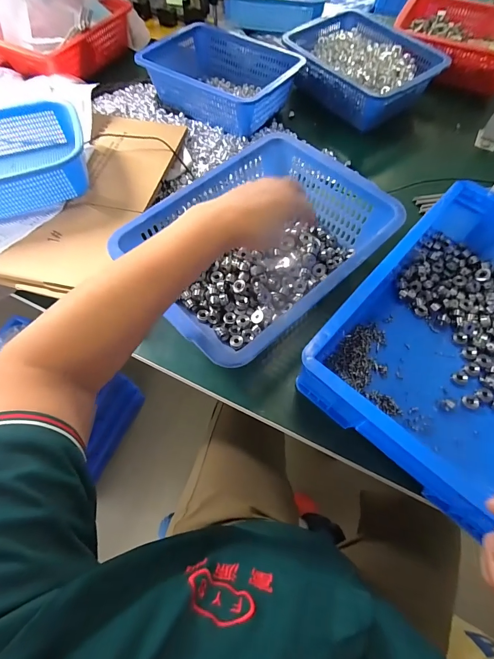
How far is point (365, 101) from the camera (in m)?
0.687
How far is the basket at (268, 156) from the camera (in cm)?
48.8
